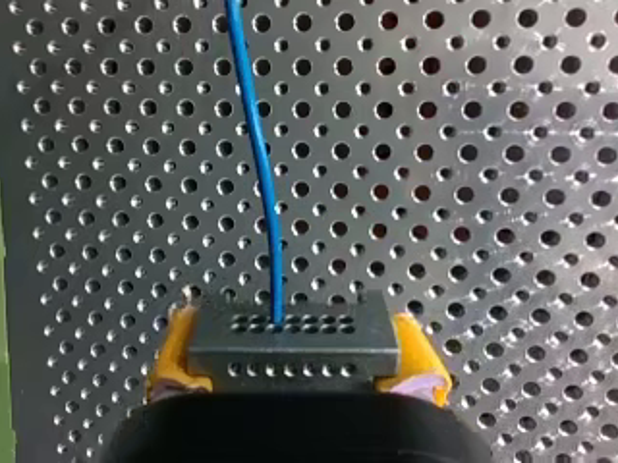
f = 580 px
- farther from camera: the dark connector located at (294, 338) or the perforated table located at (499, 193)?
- The perforated table.
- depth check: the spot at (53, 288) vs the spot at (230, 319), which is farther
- the spot at (53, 288)
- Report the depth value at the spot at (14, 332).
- 343 mm or so.
